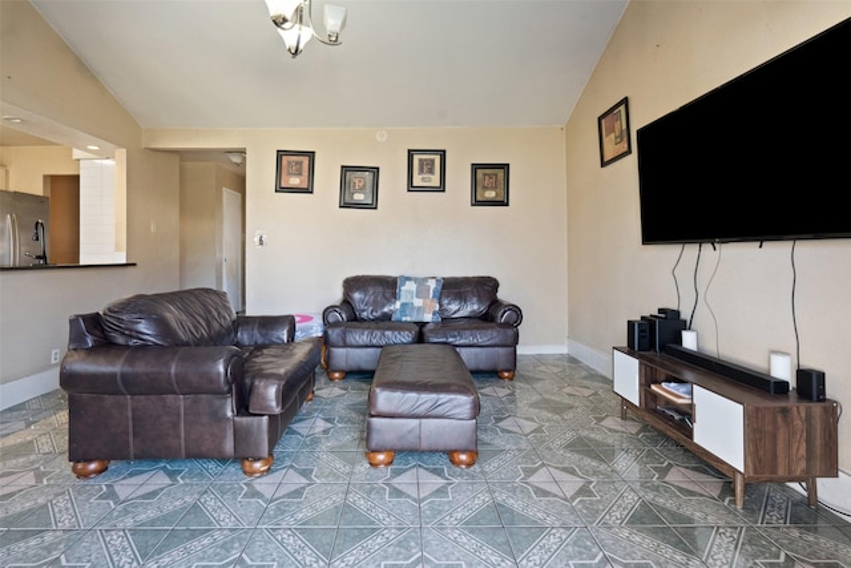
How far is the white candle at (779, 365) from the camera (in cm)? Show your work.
Edge pixels: (780, 351), (780, 379)
Actual span ≈ 13.0 cm
Span in pixels = 379 − 351 = 28 px
Focal length ≈ 360 px
Distance from the camera = focal length × actual span ÷ span in pixels = 360 × 13.0 ÷ 28 = 167.1 cm
